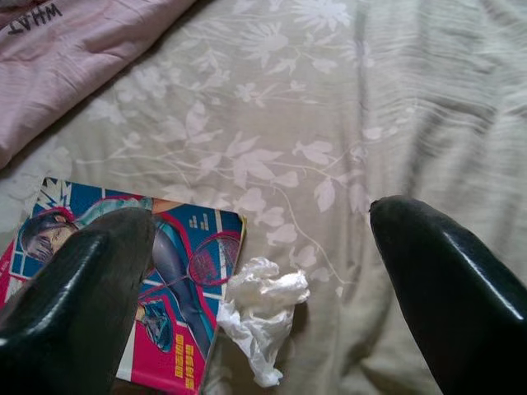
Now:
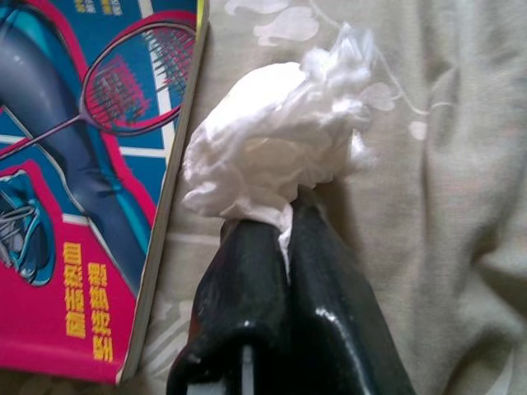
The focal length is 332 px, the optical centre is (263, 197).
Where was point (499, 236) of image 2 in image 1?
[368, 350]
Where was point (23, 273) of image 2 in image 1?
[158, 346]
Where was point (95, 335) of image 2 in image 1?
[187, 377]
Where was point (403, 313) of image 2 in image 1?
[320, 382]
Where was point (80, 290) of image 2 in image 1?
[181, 356]
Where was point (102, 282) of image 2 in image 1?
[191, 354]
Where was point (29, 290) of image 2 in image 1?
[160, 354]
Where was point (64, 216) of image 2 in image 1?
[177, 322]
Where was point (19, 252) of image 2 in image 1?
[157, 336]
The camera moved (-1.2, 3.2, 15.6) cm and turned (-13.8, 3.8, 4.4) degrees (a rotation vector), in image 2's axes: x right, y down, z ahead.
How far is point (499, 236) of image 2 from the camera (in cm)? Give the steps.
Match in image 1: (368, 350)
Lens distortion: small
With the camera's turn undone = (368, 350) rotated by (13.8, -3.8, -4.4) degrees = (345, 253)
Shift in x = 345 - 499 = -154 px
Pixels from centre = 345 - 263 = 82 px
Depth = (focal length · move right - pixels from centre · move ahead) / shift = (332 · (-1.2) - 82 · 15.6) / (-154) = (-398.4 - 1279.2) / (-154) = -1677.6 / (-154) = 10.9 cm
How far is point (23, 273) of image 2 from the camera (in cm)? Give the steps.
Match in image 1: (158, 346)
Lens distortion: small
With the camera's turn undone = (158, 346) rotated by (13.8, -3.8, -4.4) degrees = (150, 268)
Shift in x = 150 - 23 = 127 px
Pixels from centre = 150 - 263 = -113 px
Depth = (focal length · move right - pixels from centre · move ahead) / shift = (332 · (-1.2) - (-113) · 15.6) / 127 = (-398.4 - (-1762.8)) / 127 = 1364.4 / 127 = 10.7 cm
